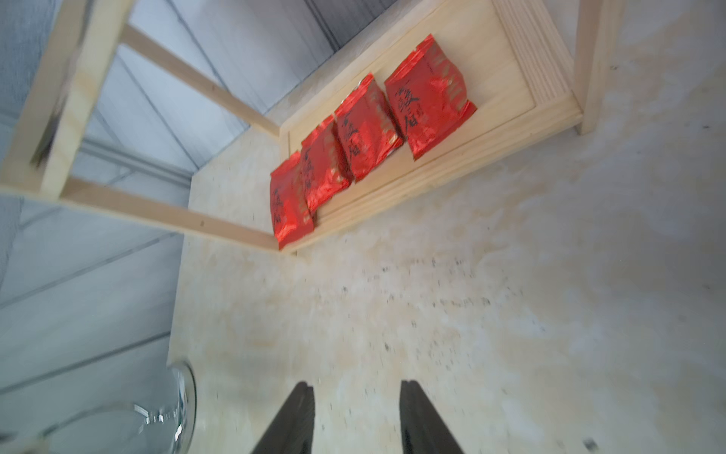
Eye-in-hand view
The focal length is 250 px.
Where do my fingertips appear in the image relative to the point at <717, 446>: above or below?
above
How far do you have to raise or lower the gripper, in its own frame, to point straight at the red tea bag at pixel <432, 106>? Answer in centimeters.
8.7 cm up
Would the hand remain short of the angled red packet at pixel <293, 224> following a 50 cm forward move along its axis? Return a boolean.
false
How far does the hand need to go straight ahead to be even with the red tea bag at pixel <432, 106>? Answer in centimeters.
15.6 cm
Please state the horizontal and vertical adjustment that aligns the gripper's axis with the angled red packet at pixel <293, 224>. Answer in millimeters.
74 mm left, 23 mm down
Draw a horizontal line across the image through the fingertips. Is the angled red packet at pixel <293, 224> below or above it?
above
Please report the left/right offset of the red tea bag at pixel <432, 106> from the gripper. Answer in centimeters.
5.6 cm right
